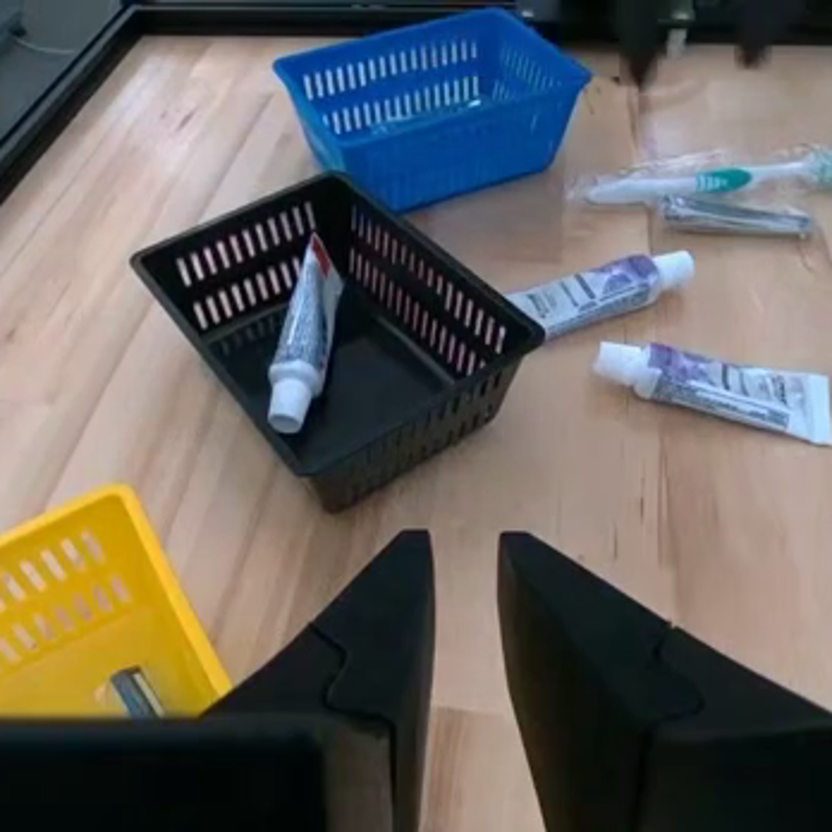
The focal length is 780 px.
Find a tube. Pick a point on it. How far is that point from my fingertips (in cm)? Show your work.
Where the fingertips would meet: at (468, 573), depth ≈ 11.0 cm
Tube: at (763, 398), depth ≈ 33.0 cm
Ahead = object depth - fingertip depth = 33.0 - 11.0 = 22.0 cm
Right of the fingertips ≈ 14.7 cm
Down from the fingertips ≈ -3.6 cm
Straight-line distance = √(ahead² + right² + down²) = √(22.0² + 14.7² + (-3.6)²) = 26.7 cm
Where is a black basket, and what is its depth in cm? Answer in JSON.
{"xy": [433, 338], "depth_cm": 35.4}
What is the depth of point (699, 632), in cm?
27.3
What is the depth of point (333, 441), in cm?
33.4
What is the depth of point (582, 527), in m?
0.303
